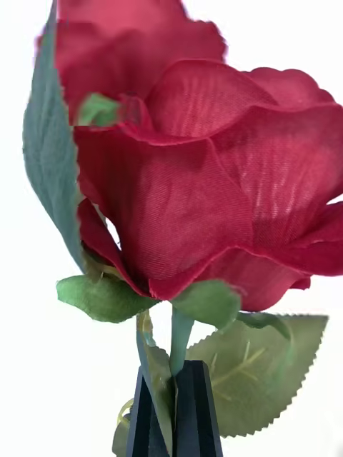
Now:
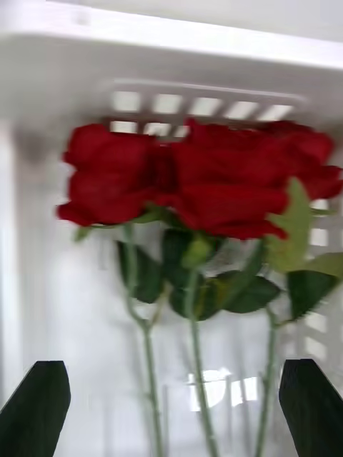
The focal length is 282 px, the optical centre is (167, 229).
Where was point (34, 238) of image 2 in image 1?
out of view
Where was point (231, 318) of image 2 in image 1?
out of view
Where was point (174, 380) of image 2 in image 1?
out of view
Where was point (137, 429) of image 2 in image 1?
out of view
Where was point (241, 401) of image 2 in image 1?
out of view
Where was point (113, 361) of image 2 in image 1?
out of view
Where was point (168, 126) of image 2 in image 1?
out of view
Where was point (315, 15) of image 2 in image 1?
out of view
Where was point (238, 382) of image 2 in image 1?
out of view
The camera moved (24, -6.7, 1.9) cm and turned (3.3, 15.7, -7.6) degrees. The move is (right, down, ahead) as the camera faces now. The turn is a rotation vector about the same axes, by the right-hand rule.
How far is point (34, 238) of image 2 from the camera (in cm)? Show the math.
Same point in image 1: out of view, so can't triangulate
Depth ≈ 22.0 cm
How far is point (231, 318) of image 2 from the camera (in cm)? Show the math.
Same point in image 1: out of view, so can't triangulate
Depth ≈ 25.7 cm
